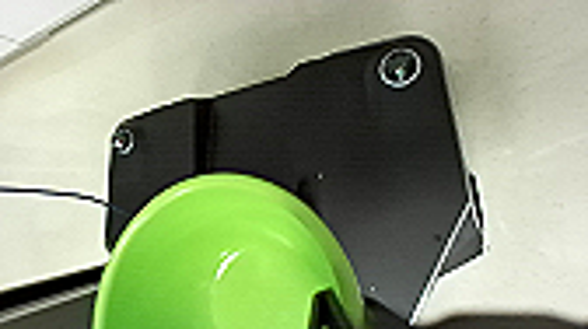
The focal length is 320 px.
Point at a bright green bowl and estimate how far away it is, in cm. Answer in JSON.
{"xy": [229, 257], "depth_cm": 17.9}
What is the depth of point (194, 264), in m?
0.173
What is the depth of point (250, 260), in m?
0.177
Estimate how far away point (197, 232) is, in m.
0.169
